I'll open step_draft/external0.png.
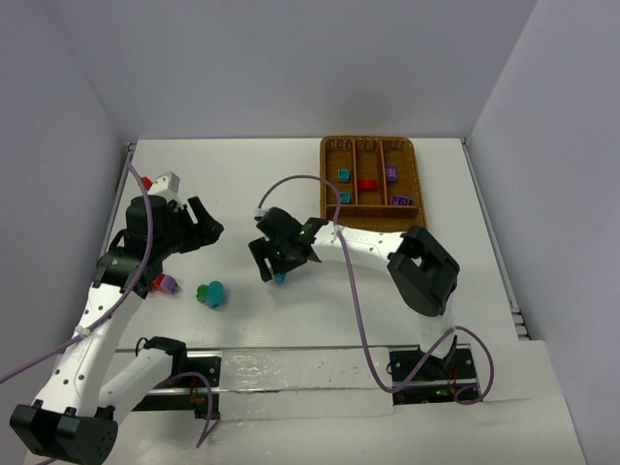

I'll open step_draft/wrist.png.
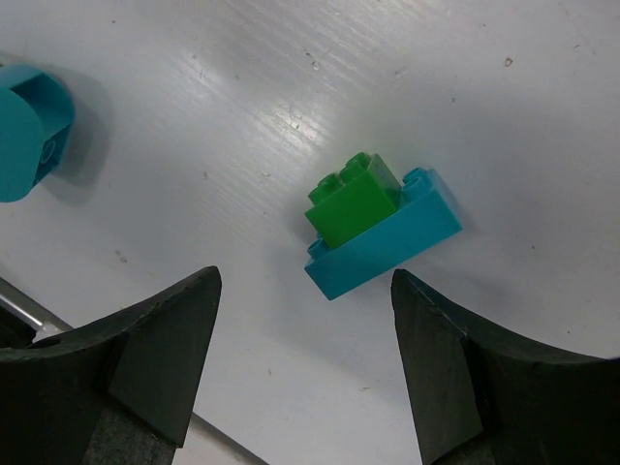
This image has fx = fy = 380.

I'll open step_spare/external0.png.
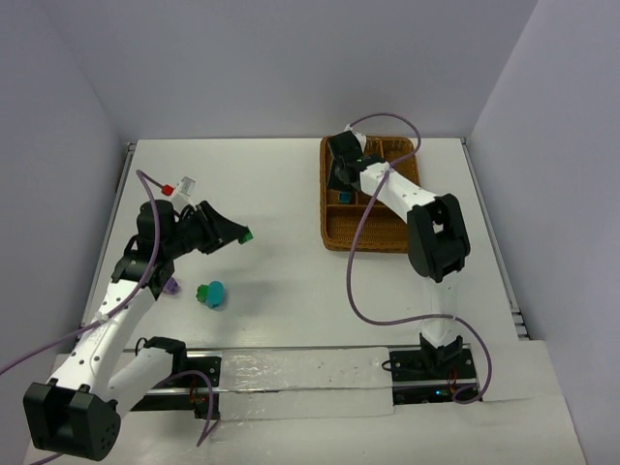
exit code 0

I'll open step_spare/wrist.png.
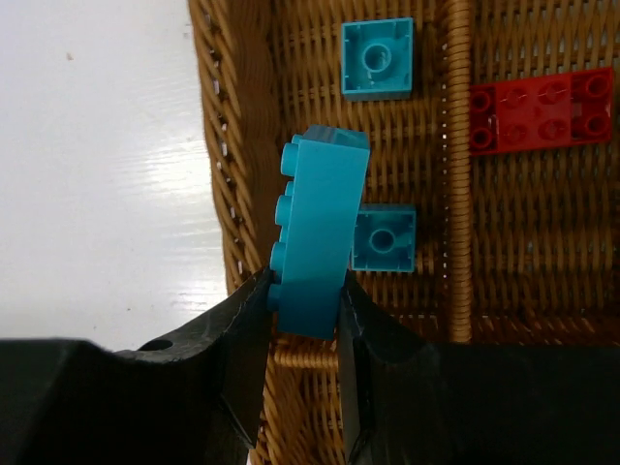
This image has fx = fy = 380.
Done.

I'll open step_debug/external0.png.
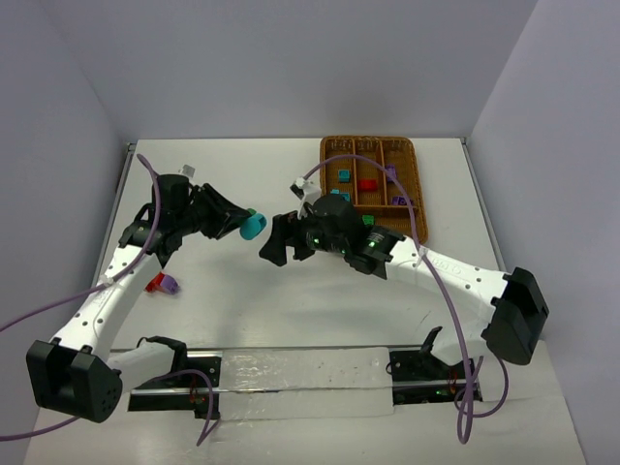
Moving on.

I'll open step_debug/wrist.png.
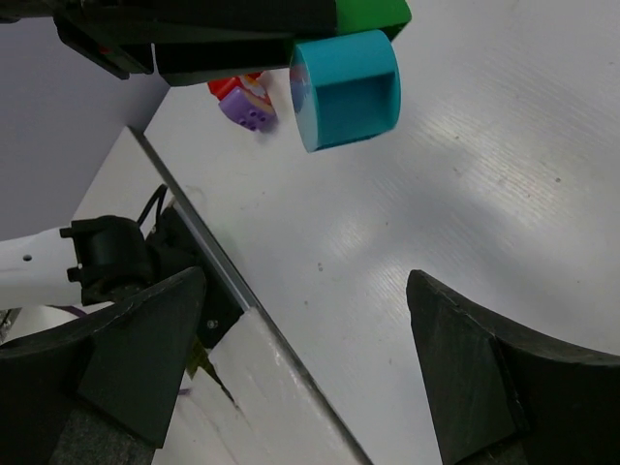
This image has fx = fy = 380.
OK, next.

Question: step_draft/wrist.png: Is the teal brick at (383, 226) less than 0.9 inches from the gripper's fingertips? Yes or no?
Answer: no

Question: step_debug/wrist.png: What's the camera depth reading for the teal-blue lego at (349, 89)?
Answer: 5.3 inches

